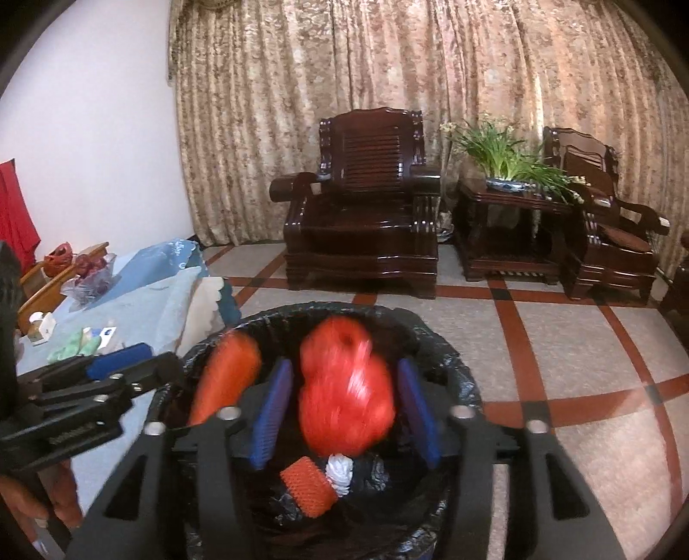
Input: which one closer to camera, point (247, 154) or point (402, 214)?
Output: point (402, 214)
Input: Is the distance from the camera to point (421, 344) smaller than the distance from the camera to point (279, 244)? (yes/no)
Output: Yes
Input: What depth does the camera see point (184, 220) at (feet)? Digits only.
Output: 7.5
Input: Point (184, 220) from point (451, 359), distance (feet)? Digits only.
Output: 9.2
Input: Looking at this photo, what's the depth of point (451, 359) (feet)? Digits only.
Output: 0.8
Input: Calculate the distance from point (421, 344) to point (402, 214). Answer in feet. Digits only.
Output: 3.9
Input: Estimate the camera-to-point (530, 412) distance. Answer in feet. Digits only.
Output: 2.1
